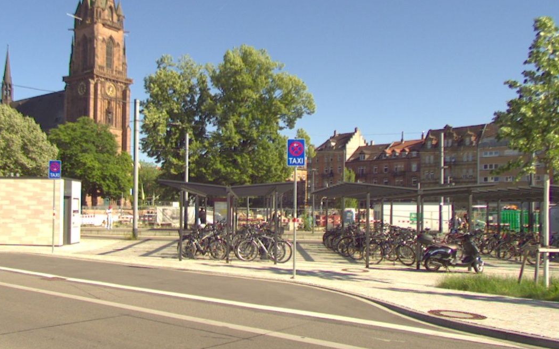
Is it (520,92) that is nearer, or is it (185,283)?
(185,283)

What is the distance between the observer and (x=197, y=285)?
11.1m

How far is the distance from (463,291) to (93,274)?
8561 millimetres

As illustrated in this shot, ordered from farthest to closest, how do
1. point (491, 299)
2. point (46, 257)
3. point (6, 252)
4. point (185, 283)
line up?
point (6, 252), point (46, 257), point (185, 283), point (491, 299)

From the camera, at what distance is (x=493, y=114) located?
1303 cm

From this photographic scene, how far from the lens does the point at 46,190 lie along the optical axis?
68.4 ft

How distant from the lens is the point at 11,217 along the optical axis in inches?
813

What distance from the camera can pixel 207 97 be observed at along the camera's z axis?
65738 mm

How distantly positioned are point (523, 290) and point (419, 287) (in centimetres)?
198

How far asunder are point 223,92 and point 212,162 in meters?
9.87

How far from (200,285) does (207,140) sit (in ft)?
178

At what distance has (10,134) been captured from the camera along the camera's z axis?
6855 cm

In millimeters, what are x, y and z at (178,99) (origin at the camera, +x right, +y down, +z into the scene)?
(-13170, -9508, 67584)

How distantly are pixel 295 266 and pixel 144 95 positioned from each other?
1883 inches

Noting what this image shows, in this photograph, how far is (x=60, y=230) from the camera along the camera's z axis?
68.5 ft

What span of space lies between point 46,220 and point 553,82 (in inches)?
703

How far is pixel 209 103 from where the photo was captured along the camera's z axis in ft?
193

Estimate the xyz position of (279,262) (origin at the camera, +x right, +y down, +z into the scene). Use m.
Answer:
(-0.06, 2.74, 17.07)

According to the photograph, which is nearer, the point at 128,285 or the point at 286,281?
the point at 128,285

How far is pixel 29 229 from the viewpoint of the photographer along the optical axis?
20.7 m

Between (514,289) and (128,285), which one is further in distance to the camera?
(514,289)

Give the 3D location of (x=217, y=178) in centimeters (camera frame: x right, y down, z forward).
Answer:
(-816, 46, 6824)

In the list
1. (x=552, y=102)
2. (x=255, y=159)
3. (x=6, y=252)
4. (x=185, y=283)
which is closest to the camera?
(x=185, y=283)
